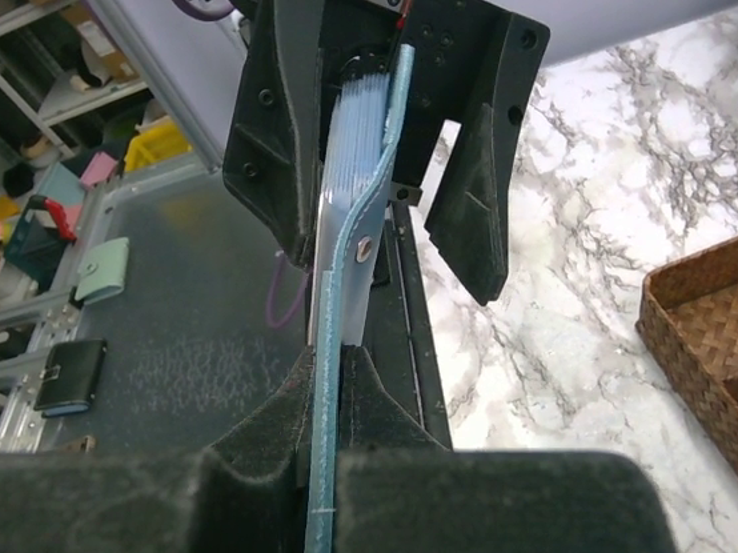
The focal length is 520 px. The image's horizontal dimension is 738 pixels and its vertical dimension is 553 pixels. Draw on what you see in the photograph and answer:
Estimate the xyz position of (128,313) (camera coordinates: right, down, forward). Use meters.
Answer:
(-0.357, 0.055, 0.766)

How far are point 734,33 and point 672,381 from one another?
1.771 ft

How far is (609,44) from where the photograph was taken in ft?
2.726

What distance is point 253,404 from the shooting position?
1.958 ft

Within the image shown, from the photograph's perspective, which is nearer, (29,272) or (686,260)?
(686,260)

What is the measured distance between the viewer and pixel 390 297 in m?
0.631

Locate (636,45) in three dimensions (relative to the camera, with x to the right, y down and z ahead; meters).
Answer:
(0.388, -0.335, 0.765)

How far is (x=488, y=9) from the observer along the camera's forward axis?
0.221 metres

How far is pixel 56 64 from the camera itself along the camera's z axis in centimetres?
257.2

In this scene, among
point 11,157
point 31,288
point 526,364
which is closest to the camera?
point 526,364

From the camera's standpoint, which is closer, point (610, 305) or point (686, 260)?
point (686, 260)

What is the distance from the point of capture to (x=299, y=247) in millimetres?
162

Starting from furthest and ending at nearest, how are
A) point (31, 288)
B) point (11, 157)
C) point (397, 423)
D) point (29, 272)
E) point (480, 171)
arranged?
point (11, 157)
point (31, 288)
point (29, 272)
point (480, 171)
point (397, 423)

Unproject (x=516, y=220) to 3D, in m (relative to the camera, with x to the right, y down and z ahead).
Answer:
(0.179, -0.068, 0.641)

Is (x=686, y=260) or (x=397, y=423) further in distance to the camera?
(x=686, y=260)

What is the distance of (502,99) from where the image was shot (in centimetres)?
21.5

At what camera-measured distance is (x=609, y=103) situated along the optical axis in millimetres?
712

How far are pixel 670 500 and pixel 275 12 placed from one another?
452 mm

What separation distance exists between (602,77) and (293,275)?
517 millimetres

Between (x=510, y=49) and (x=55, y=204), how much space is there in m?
0.884

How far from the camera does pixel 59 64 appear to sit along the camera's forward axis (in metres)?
2.589

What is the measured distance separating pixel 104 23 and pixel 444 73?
687 millimetres

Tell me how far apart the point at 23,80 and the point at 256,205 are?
9.680 feet
